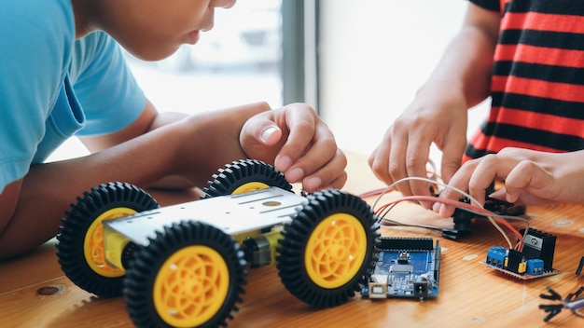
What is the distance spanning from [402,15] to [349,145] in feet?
1.63

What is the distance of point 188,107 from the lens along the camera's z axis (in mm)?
2066

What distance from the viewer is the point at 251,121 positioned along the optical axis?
862mm

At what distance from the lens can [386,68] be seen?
197 cm

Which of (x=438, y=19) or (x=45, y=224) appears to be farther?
(x=438, y=19)

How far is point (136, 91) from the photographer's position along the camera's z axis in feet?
3.61

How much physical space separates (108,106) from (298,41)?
1.15m

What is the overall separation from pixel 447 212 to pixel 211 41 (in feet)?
4.83

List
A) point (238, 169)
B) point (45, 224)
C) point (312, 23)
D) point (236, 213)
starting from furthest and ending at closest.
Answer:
point (312, 23) > point (45, 224) > point (238, 169) > point (236, 213)

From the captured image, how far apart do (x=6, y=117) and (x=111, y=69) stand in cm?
45

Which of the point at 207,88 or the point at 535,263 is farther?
the point at 207,88

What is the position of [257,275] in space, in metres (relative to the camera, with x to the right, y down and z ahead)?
(-0.03, 0.11, 0.60)

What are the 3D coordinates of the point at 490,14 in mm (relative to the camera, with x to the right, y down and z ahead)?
(351, -265, 1084)

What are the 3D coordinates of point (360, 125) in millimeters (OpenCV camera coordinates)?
(236, -133, 2111)

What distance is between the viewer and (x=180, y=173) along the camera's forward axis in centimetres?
91

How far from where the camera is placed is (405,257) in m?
0.61

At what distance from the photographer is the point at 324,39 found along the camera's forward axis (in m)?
2.13

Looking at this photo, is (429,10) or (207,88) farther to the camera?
(207,88)

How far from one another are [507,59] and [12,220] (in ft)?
2.59

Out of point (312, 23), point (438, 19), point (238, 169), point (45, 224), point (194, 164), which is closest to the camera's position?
point (238, 169)

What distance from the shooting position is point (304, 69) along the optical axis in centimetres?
213

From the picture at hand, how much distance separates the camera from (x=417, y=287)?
1.78ft

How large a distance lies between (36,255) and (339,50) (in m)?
1.56
